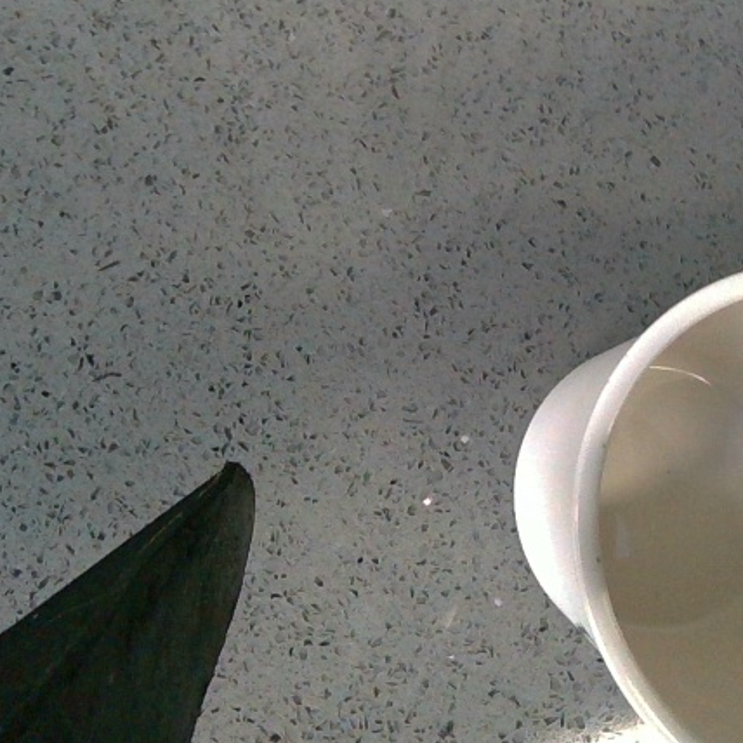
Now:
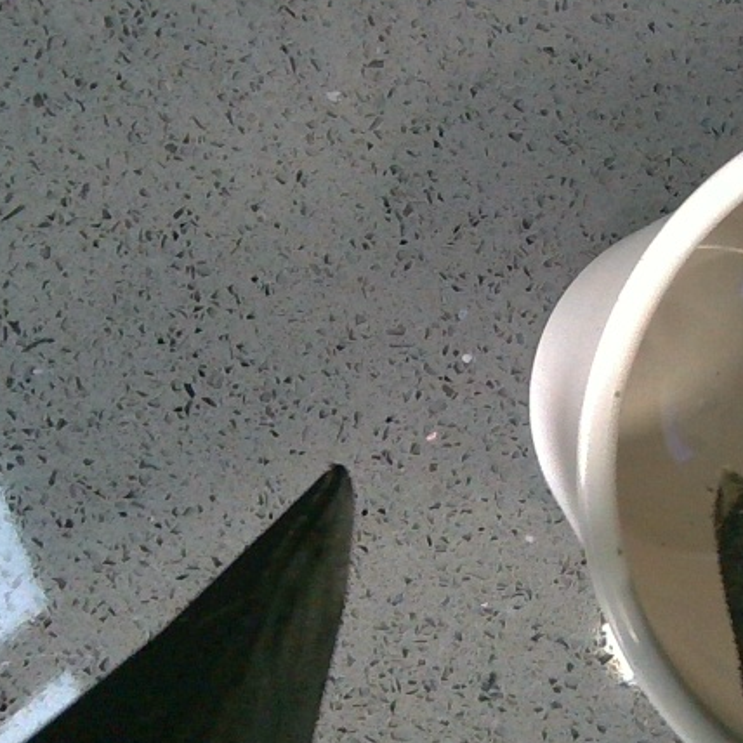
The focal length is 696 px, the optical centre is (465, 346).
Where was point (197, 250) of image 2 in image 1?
[255, 318]
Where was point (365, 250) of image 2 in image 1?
[394, 338]
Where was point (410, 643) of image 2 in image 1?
[382, 684]
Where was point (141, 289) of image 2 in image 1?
[203, 343]
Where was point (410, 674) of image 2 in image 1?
[378, 713]
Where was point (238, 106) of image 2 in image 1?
[309, 209]
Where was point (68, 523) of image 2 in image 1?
[100, 535]
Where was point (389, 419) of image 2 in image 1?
[393, 481]
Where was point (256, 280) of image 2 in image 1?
[300, 349]
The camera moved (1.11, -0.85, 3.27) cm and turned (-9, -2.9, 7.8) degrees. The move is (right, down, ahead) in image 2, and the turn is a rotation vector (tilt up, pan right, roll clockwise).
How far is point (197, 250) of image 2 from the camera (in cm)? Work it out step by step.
In image 1: (255, 318)
Lens distortion: small
Without the rotation = (255, 318) rotated by (9, 2.9, -7.8) degrees = (281, 235)
Shift in x = 281 - 197 = 84 px
Pixels from centre = 281 - 465 = -184 px
Depth = (focal length × move right - pixels from centre × move ahead) / shift = (696 × 1.11 - (-184) × 3.27) / 84 = (772.56 - (-601.68)) / 84 = 1374.24 / 84 = 16.4 cm
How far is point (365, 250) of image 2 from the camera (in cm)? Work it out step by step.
In image 1: (394, 338)
Lens distortion: small
Without the rotation = (394, 338) rotated by (9, 2.9, -7.8) degrees = (421, 236)
Shift in x = 421 - 365 = 56 px
Pixels from centre = 421 - 465 = -44 px
Depth = (focal length × move right - pixels from centre × move ahead) / shift = (696 × 1.11 - (-44) × 3.27) / 56 = (772.56 - (-143.88)) / 56 = 916.44 / 56 = 16.4 cm
